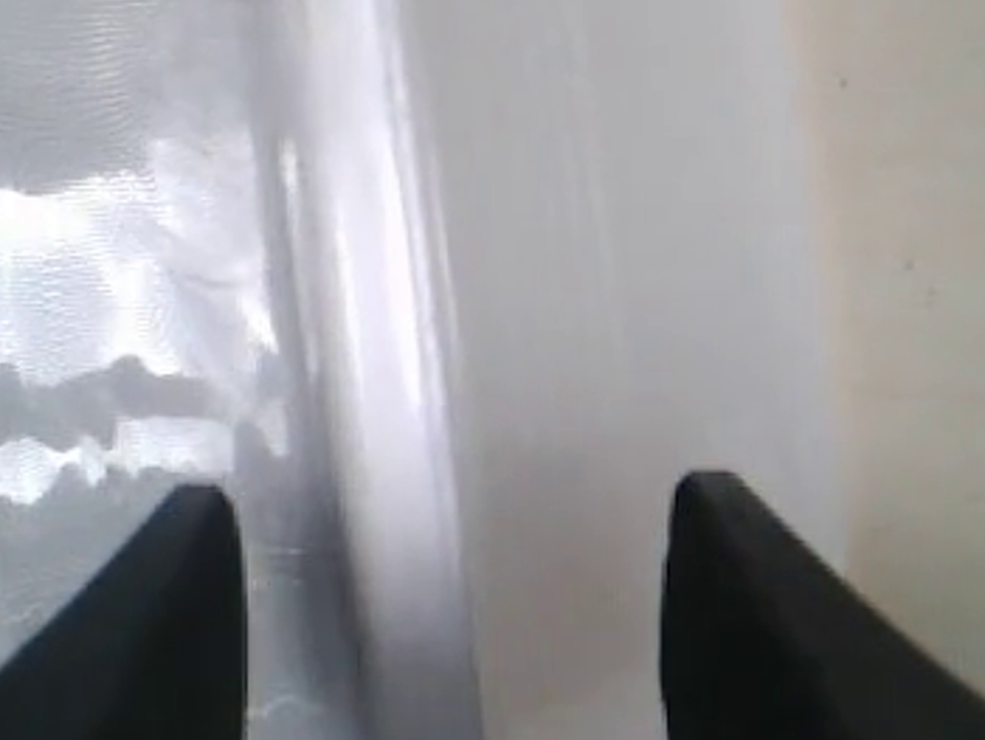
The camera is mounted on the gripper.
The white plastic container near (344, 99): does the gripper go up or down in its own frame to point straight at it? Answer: Up.
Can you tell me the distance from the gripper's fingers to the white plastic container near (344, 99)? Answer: About 4.2 cm.
